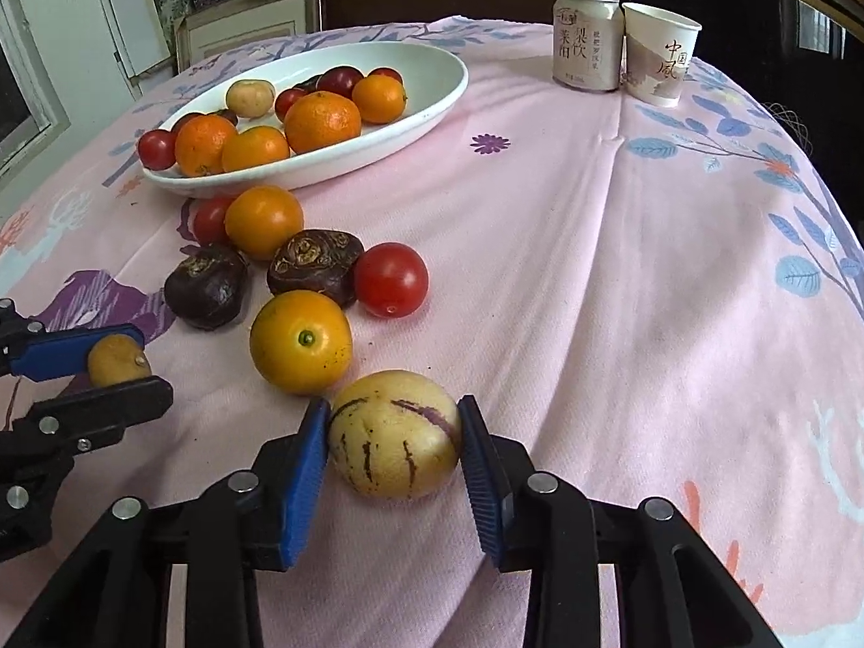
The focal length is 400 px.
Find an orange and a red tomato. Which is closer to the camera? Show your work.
Orange: at (325, 118), depth ≈ 20.7 cm
Red tomato: at (390, 277), depth ≈ 14.9 cm
Depths: 14.9 < 20.7
Closer: red tomato
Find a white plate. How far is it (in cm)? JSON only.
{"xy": [433, 75], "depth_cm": 28.2}
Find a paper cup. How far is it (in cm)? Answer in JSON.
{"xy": [661, 40], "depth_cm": 21.1}
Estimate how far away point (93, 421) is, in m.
0.096
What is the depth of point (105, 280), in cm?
21.4
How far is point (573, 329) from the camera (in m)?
0.145
